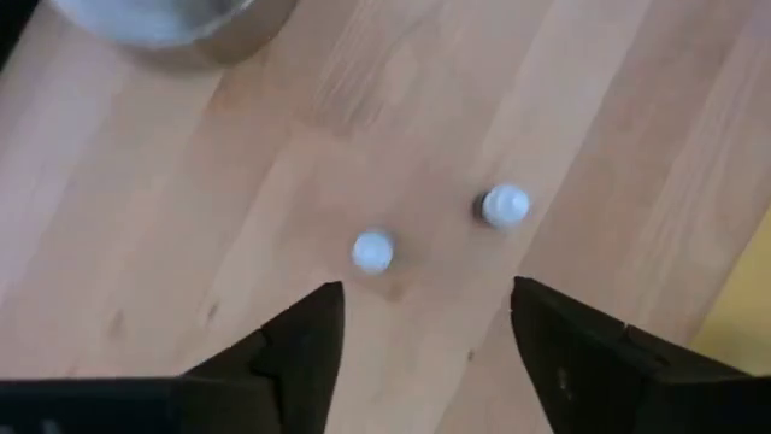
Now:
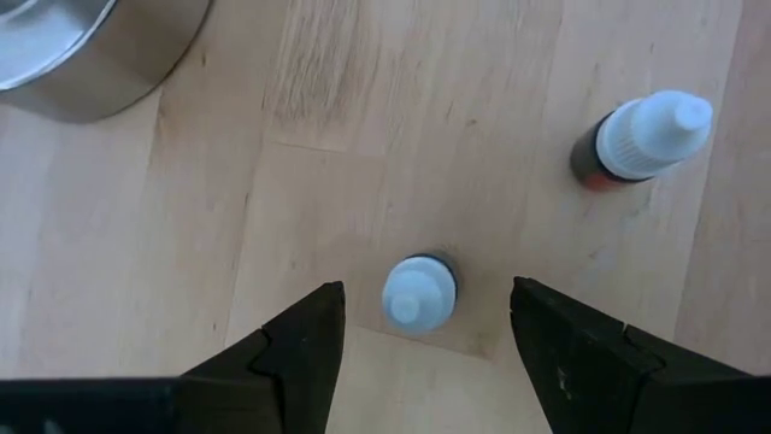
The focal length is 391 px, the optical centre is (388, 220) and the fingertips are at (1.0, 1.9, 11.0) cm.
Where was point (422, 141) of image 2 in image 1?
[395, 164]
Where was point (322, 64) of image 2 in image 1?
[346, 95]
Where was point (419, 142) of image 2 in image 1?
[394, 165]
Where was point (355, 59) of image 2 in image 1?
[368, 101]
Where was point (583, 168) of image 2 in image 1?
[477, 211]
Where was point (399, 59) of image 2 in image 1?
[395, 111]
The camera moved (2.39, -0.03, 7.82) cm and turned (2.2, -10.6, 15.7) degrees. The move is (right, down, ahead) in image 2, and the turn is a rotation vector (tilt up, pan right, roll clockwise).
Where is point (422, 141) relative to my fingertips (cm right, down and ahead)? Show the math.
Same point in image 1: (395, 164)
Lens distortion: small
Without the rotation = (395, 164) rotated by (-2.2, 10.6, -15.7) degrees = (454, 169)
Disparity in x = 454 - 422 = 32 px
Pixels from centre = 454 - 388 = 66 px
Depth = (focal length * move right - pixels from centre * move ahead) / disparity = (391 * 2.39 - 66 * 7.82) / 32 = (934.49 - 516.12) / 32 = 418.37 / 32 = 13.1 cm
Right of the camera = (x - centre x) * depth / focal length = (422 - 388) * 13.1 / 391 = 1.1 cm
Down from the camera = (y - centre y) * depth / focal length = (141 - 220) * 13.1 / 391 = -2.6 cm
Offset = (right, down, depth) - fingertips = (1.1, -2.6, 13.1) - (1.0, 1.9, 11.0) = (0.1, -4.5, 2.1) cm
Is that point where the fingertips would close? no
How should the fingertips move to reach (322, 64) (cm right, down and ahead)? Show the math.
Same point in image 1: (346, 95)
Lens distortion: small
Without the rotation = (346, 95) rotated by (-2.2, 10.6, -15.7) degrees = (388, 118)
Disparity in x = 388 - 322 = 66 px
Pixels from centre = 388 - 388 = 0 px
Depth = (focal length * move right - pixels from centre * move ahead) / disparity = (391 * 2.39 - 0 * 7.82) / 66 = (934.49 - 0) / 66 = 934.49 / 66 = 14.2 cm
Right of the camera = (x - centre x) * depth / focal length = (322 - 388) * 14.2 / 391 = -2.4 cm
Down from the camera = (y - centre y) * depth / focal length = (64 - 220) * 14.2 / 391 = -5.7 cm
Offset = (right, down, depth) - fingertips = (-2.4, -5.7, 14.2) - (1.0, 1.9, 11.0) = (-3.4, -7.6, 3.2) cm
Is that point where the fingertips would close? no
